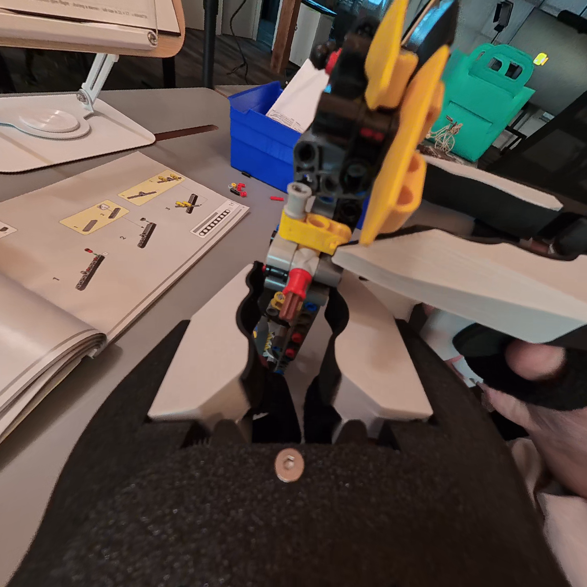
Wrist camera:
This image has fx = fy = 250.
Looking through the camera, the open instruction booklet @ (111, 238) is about 0.27 metres away.
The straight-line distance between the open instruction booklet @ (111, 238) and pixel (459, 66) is 1.28 metres.
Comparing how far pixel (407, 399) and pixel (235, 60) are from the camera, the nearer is pixel (407, 399).
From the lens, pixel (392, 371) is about 0.07 metres away.
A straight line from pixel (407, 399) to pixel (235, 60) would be 4.76 metres long.
